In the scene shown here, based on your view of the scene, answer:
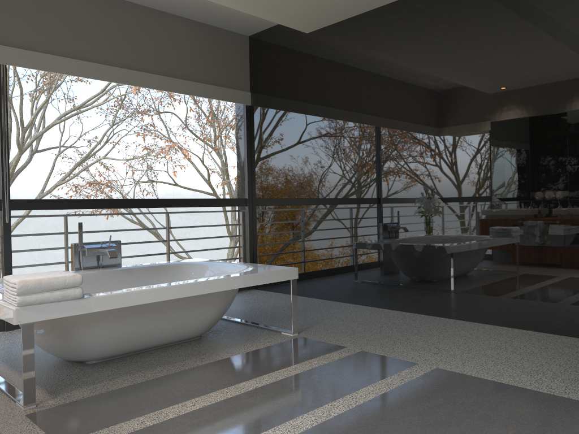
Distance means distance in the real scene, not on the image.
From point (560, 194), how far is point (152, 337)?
2984 mm

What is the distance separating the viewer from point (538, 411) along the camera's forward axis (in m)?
2.29

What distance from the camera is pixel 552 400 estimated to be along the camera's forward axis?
2.40m

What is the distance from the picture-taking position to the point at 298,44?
535 cm

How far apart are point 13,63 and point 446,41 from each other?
3.58 metres

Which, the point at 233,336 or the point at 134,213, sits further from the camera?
the point at 134,213

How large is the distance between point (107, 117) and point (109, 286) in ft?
10.6

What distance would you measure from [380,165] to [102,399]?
3.08 m

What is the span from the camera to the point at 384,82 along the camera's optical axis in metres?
4.58

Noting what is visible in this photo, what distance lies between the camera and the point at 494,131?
3.88 m

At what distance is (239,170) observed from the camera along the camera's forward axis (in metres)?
10.3

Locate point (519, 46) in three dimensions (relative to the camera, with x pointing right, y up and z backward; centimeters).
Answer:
(171, 123, -373)

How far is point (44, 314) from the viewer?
98.8 inches

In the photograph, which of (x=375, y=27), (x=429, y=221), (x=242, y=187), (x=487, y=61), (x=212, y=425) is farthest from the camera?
(x=242, y=187)

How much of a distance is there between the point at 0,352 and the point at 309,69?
3.76m

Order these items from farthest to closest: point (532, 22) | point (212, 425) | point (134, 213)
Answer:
point (134, 213), point (532, 22), point (212, 425)

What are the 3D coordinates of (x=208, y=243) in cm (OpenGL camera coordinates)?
(-119, -47, -739)

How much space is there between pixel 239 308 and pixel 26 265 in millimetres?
3704

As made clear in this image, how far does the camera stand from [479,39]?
394 cm

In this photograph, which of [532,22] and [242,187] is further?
[242,187]

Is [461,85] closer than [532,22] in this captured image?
No

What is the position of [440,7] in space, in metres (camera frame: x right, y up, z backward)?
(1.25, 1.70, -4.17)

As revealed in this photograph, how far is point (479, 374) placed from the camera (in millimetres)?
2789
